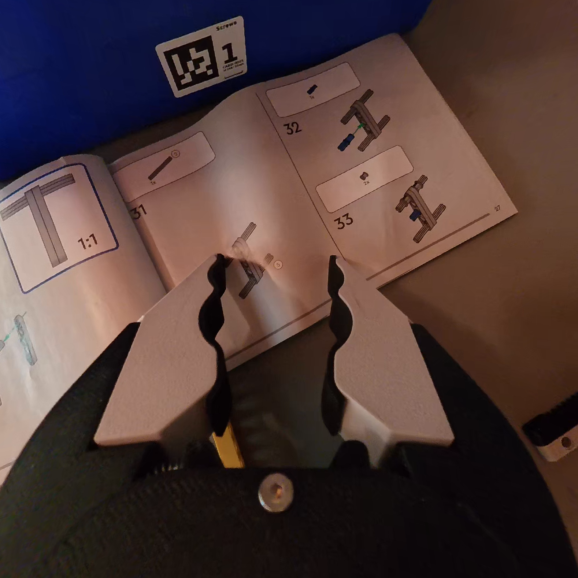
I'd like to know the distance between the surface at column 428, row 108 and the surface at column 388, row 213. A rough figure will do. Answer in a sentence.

Taking depth into account, the surface at column 428, row 108 and the surface at column 388, row 213 are 7 cm apart.

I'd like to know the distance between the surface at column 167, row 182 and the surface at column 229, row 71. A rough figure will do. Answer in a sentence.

Taking depth into account, the surface at column 167, row 182 and the surface at column 229, row 71 are 6 cm apart.

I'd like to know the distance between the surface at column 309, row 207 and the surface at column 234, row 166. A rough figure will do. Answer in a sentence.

Taking depth into account, the surface at column 309, row 207 and the surface at column 234, row 166 are 5 cm apart.

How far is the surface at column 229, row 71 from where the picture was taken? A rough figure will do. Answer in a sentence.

The surface at column 229, row 71 sits 15 cm from the camera.

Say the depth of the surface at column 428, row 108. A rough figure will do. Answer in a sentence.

The surface at column 428, row 108 is at a depth of 17 cm.

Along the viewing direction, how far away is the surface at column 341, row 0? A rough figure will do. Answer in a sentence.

The picture puts the surface at column 341, row 0 at a depth of 14 cm.

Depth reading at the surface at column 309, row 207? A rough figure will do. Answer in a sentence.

From where the picture was taken, the surface at column 309, row 207 is about 16 cm away.

